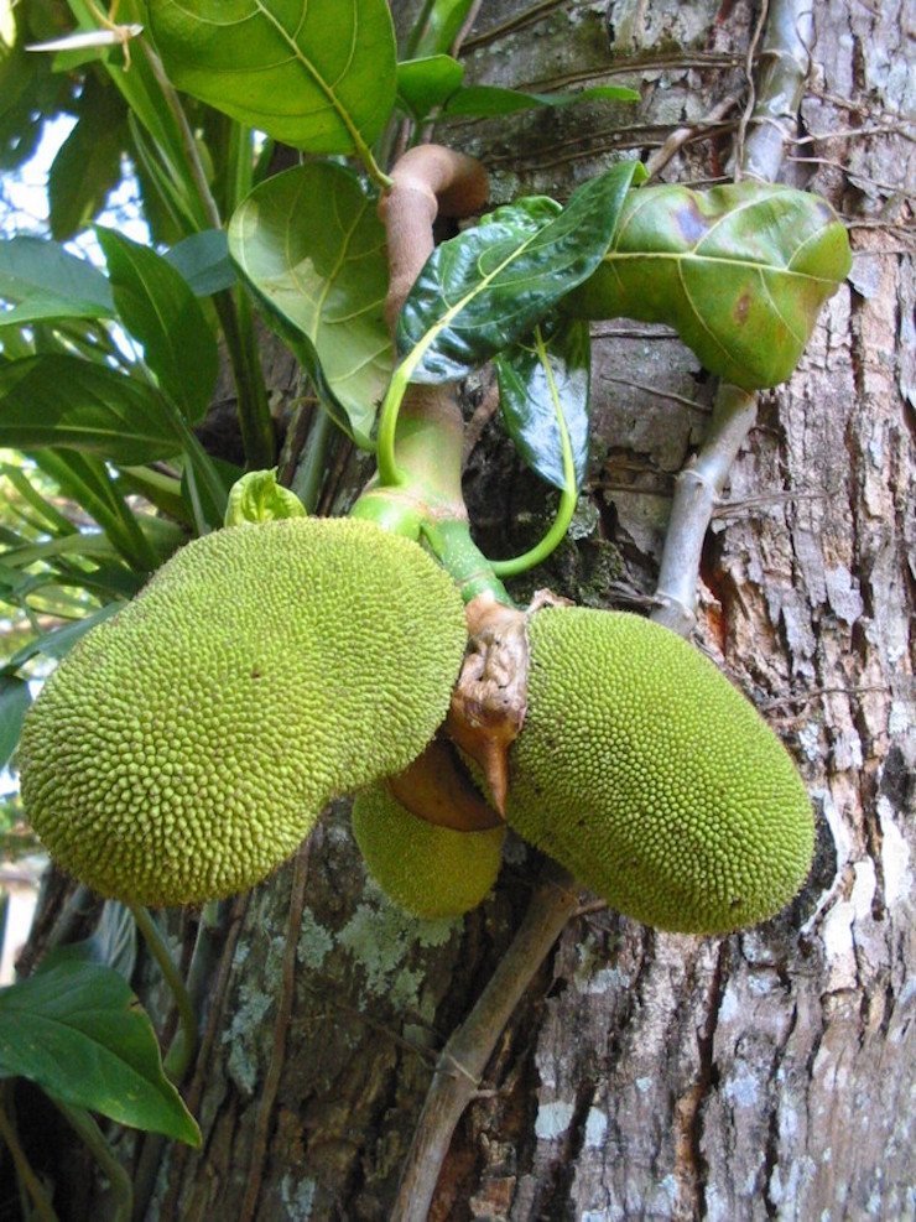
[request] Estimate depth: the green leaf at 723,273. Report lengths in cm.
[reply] Around 95.5cm.
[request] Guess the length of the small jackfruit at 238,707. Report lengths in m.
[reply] I make the small jackfruit at 238,707 about 0.219m.
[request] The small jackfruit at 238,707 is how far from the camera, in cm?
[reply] I'd say 70.4cm.
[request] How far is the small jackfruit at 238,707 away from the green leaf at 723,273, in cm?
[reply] Straight line: 43.8cm.
